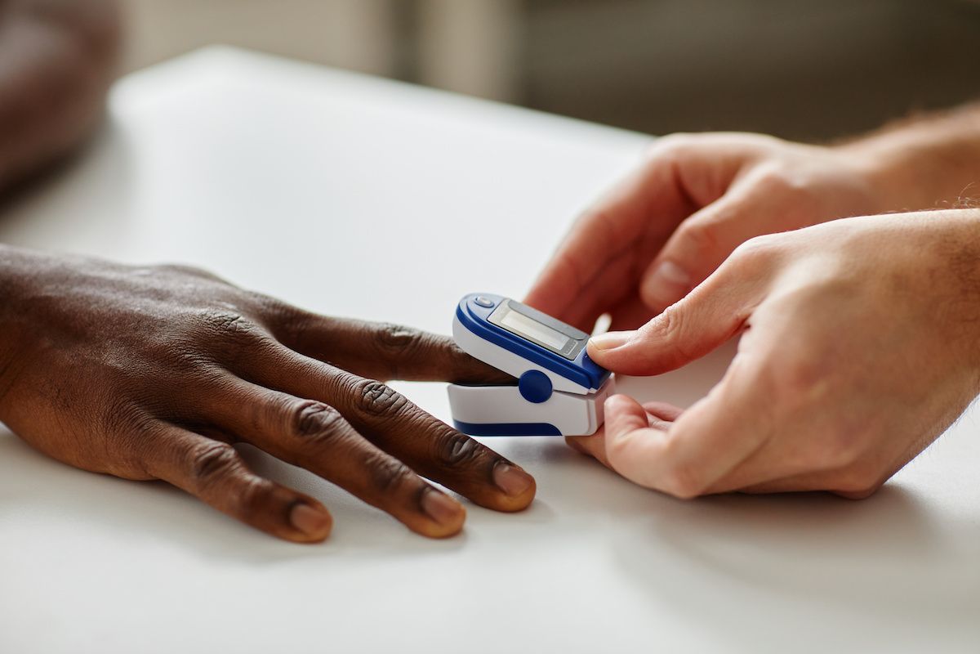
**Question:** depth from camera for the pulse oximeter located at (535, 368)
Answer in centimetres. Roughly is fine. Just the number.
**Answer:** 49

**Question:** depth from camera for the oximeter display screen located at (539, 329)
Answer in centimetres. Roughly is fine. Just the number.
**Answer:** 51

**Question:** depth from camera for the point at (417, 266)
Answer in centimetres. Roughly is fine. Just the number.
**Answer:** 66

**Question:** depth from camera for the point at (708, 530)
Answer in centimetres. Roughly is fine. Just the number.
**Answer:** 46

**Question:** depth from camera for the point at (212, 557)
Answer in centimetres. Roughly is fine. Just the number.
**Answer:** 45

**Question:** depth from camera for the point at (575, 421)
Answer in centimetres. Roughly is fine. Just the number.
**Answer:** 49

